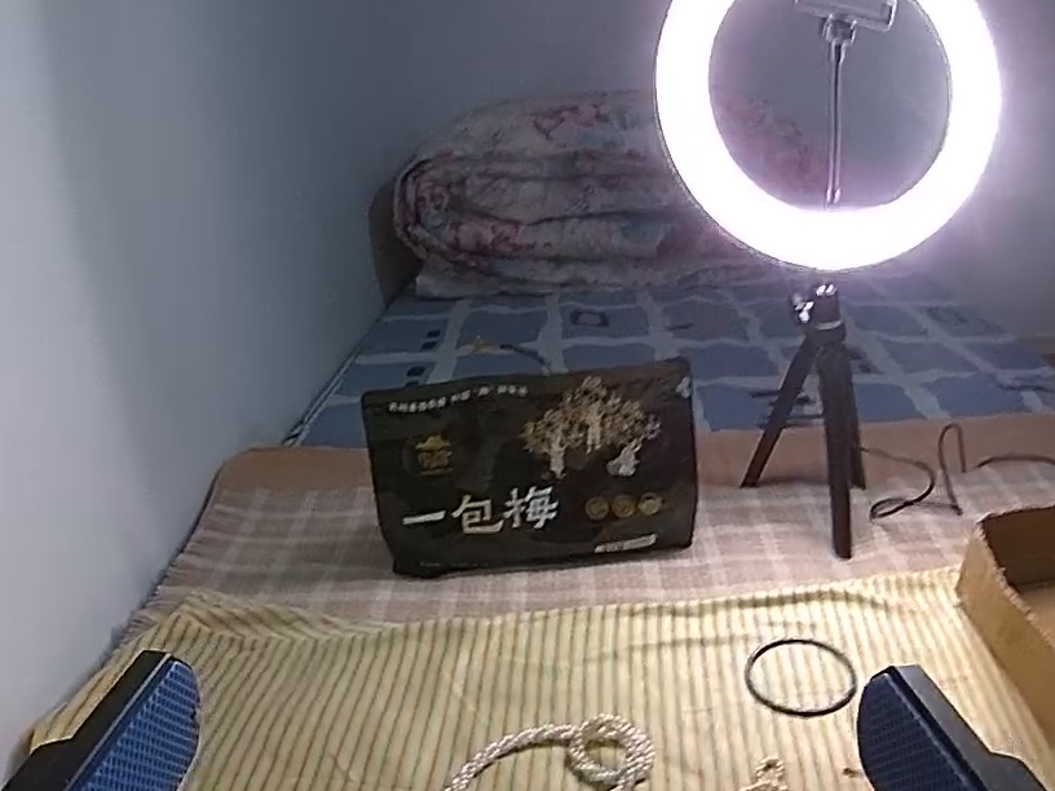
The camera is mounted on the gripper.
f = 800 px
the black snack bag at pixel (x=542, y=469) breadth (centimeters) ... 14
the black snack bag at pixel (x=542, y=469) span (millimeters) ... 234
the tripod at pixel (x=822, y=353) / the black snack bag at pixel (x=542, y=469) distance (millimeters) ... 230
